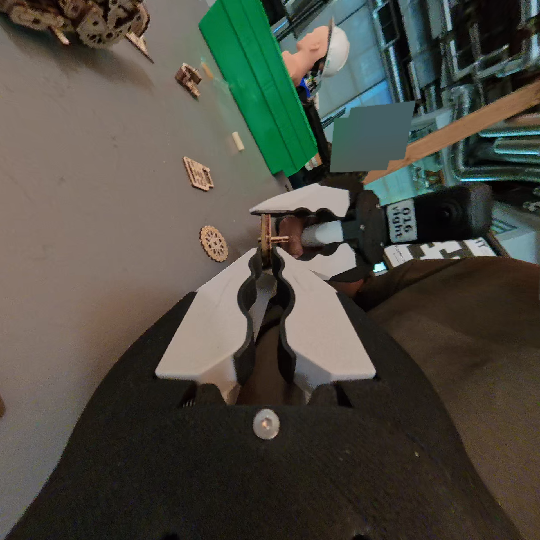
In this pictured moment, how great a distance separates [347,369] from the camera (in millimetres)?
66

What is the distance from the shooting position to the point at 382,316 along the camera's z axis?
281 millimetres

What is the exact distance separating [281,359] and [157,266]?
101 millimetres

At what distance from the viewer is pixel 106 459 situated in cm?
4.5

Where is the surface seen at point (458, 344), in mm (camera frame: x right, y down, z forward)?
(178, 70, 214)

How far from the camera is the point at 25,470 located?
2.72 inches

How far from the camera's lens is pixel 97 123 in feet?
0.45

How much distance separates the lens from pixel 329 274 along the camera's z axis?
0.19 meters

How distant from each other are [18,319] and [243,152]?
35.3 cm

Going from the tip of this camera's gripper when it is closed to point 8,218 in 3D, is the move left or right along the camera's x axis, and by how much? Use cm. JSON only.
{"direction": "left", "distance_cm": 9.9}

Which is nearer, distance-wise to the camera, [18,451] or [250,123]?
[18,451]

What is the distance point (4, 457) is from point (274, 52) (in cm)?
51.9

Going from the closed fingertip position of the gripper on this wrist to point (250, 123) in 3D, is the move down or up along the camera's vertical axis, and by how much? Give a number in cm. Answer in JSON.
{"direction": "up", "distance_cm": 26.9}

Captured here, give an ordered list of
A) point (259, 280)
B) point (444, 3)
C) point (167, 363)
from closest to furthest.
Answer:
point (167, 363) → point (259, 280) → point (444, 3)

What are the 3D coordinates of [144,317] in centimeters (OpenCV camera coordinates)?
(-6.6, 2.5, 12.0)

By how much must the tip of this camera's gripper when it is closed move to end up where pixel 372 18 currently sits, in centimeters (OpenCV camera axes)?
(204.7, -501.4, 437.1)

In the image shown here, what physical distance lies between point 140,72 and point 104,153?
115mm

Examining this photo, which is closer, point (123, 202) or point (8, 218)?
point (8, 218)

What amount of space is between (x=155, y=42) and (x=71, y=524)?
345mm

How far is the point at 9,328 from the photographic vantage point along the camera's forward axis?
0.08 meters

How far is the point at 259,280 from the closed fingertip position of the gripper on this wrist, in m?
0.11

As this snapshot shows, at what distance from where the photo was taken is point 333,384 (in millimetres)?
63

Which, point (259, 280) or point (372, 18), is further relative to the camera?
point (372, 18)

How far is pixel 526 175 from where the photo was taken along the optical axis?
7.800 feet

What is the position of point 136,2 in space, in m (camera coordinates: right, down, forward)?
(-0.083, -0.166, 0.140)

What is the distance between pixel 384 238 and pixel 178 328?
0.23 m

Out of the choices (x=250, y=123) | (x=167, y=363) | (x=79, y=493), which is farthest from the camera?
(x=250, y=123)
